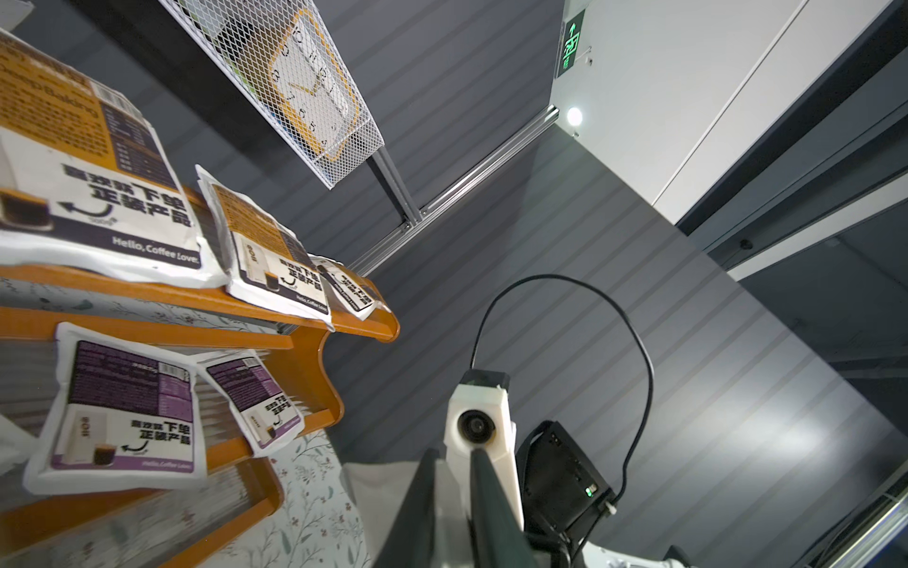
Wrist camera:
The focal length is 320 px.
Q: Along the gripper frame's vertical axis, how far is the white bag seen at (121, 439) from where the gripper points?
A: 9.2 cm down
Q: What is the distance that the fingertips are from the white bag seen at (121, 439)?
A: 25.1 cm
